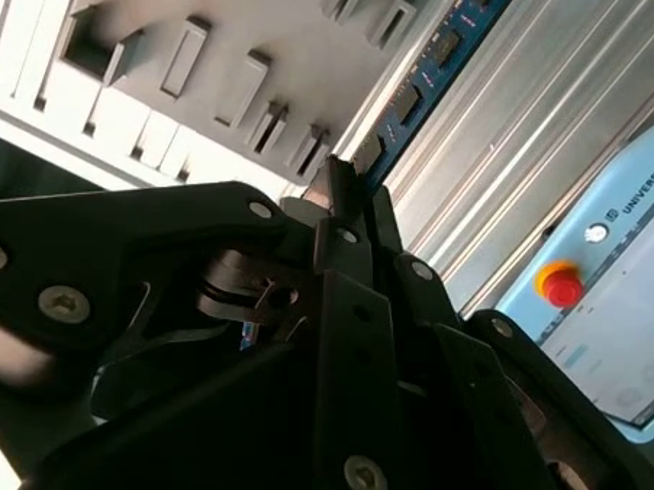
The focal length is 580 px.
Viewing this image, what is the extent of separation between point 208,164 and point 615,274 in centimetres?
34.1

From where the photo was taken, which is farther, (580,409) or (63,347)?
(580,409)

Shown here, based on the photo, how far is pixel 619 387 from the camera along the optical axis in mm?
535

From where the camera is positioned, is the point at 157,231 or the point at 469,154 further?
the point at 469,154

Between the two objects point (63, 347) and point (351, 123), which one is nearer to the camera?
point (63, 347)

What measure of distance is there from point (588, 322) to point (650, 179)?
0.136 metres

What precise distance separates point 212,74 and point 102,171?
12.6 cm

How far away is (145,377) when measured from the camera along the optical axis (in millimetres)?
97

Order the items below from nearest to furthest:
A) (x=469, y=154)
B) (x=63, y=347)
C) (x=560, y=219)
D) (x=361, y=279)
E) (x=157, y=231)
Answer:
1. (x=63, y=347)
2. (x=157, y=231)
3. (x=361, y=279)
4. (x=469, y=154)
5. (x=560, y=219)

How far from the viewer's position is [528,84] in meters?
0.423

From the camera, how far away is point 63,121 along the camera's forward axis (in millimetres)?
435

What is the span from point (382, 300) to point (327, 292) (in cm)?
1.1

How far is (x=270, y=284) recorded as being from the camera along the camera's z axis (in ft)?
0.377

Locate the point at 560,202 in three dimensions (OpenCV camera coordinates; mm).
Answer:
(190, -35, 473)

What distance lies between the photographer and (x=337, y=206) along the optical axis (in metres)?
0.144

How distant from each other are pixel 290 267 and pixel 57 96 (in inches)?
15.10

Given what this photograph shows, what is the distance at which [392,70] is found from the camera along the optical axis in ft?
1.353

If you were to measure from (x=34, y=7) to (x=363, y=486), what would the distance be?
0.432 meters

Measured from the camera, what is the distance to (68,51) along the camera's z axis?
0.370m

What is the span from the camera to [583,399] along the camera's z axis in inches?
4.48

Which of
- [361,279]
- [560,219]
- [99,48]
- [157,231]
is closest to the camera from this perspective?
[157,231]

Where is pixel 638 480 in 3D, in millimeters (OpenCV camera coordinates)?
(52, 39, 96)

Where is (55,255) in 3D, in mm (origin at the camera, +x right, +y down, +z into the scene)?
(-39, 2, 80)
